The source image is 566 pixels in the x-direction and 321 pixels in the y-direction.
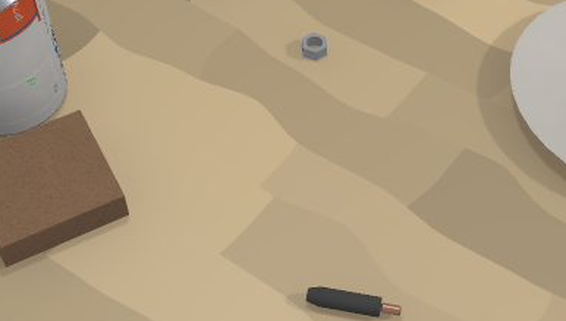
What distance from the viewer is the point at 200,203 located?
55.1cm

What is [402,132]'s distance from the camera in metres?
0.582

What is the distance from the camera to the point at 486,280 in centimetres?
52.1

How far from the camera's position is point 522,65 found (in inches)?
23.50

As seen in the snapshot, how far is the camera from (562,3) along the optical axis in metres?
0.628

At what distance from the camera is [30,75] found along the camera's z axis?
0.546 meters

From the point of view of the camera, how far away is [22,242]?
51.3cm

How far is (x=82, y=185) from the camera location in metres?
0.531

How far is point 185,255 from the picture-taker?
0.529 metres
